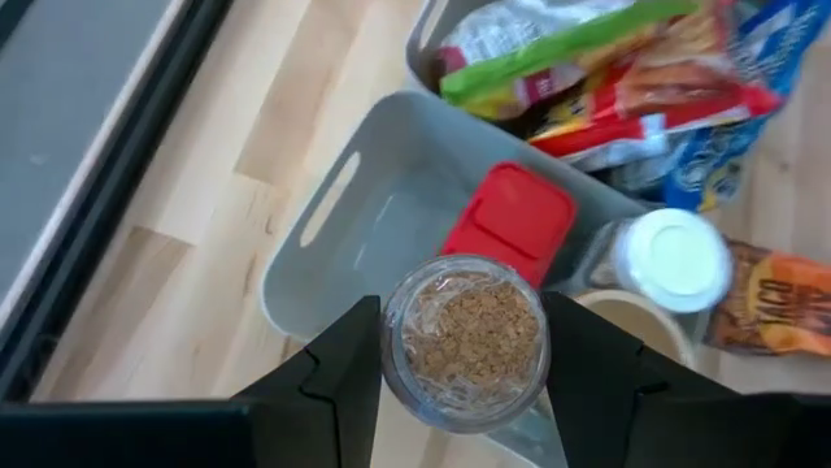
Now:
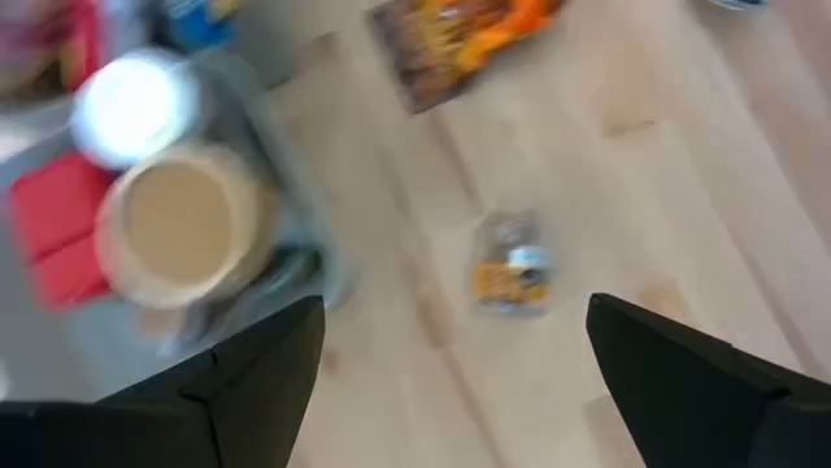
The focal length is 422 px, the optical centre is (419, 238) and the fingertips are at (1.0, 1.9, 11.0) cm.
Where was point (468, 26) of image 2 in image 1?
[796, 316]
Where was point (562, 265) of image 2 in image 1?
out of view
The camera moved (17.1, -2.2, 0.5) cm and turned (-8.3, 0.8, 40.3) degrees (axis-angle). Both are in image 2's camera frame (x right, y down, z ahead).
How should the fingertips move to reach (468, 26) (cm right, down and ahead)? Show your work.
Match in image 1: (796, 316)
Lens distortion: small
Corrected for the turn = (796, 316) rotated by (8.3, -0.8, -40.3) degrees = (736, -5)
Disparity in x = 736 − 468 = 268 px
Pixels from centre = 736 − 419 = 317 px
Depth = (focal length × move right − pixels from centre × move ahead) ÷ disparity = (422 × 17.1 − 317 × 0.5) ÷ 268 = (7216.2 − 158.5) ÷ 268 = 7057.7 ÷ 268 = 26.3 cm
Right of the camera = (x − centre x) × depth ÷ focal length = (468 − 419) × 26.3 ÷ 422 = 3.1 cm
Down from the camera = (y − centre y) × depth ÷ focal length = (26 − 238) × 26.3 ÷ 422 = -13.2 cm
Offset = (right, down, depth) − fingertips = (3.1, -13.2, 26.3) − (1.0, 1.9, 11.0) = (2.1, -15.1, 15.3) cm
Would the fingertips close on that exact spot? no
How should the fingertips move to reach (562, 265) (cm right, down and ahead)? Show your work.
Match in image 1: out of view, so can't triangulate
Depth ≈ 25.8 cm
Right of the camera = (x − centre x) × depth ÷ focal length = (562 − 419) × 25.8 ÷ 422 = 8.7 cm
Down from the camera = (y − centre y) × depth ÷ focal length = (265 − 238) × 25.8 ÷ 422 = 1.7 cm
Offset = (right, down, depth) − fingertips = (8.7, 1.7, 25.8) − (1.0, 1.9, 11.0) = (7.7, -0.2, 14.8) cm
Would the fingertips close on that exact spot? no
